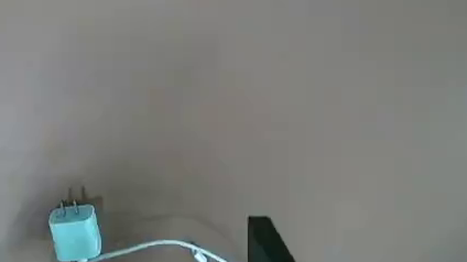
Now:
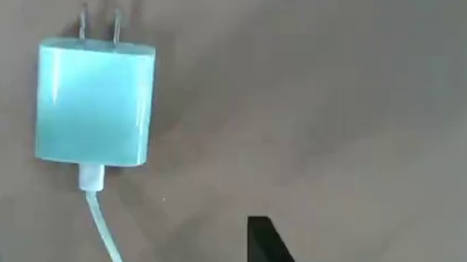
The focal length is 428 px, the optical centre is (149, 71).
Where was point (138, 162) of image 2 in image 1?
[98, 253]
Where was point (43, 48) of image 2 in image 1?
[49, 224]
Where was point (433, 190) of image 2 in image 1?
[235, 234]
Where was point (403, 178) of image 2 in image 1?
[220, 232]
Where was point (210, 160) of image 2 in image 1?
[132, 241]
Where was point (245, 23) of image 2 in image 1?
[130, 187]
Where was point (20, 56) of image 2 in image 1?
[42, 217]
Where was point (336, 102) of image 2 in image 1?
[179, 208]
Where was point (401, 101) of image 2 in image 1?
[208, 202]
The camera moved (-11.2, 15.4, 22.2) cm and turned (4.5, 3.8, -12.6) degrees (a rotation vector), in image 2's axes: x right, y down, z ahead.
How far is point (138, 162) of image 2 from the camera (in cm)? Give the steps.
In image 1: (98, 253)
Lens distortion: small
Corrected for the turn = (98, 253) rotated by (-4.5, -3.8, 12.6) degrees = (22, 277)
Parallax in x = 22 − 138 = -116 px
Pixels from centre = 22 − 149 = -127 px
Depth = (focal length × move right − pixels from centre × move ahead) / parallax = (428 × (-11.2) − (-127) × 22.2) / (-116) = (-4793.6 − (-2819.4)) / (-116) = -1974.2 / (-116) = 17.0 cm
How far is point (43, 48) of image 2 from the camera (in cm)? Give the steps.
In image 1: (49, 224)
Lens distortion: small
Corrected for the turn = (49, 224) rotated by (-4.5, -3.8, 12.6) degrees = (-21, 236)
Parallax in y = 236 − 48 = 188 px
Pixels from centre = 236 − 71 = 165 px
Depth = (focal length × move down − pixels from centre × move ahead) / parallax = (428 × 15.4 − 165 × 22.2) / 188 = (6591.2 − 3663) / 188 = 2928.2 / 188 = 15.6 cm
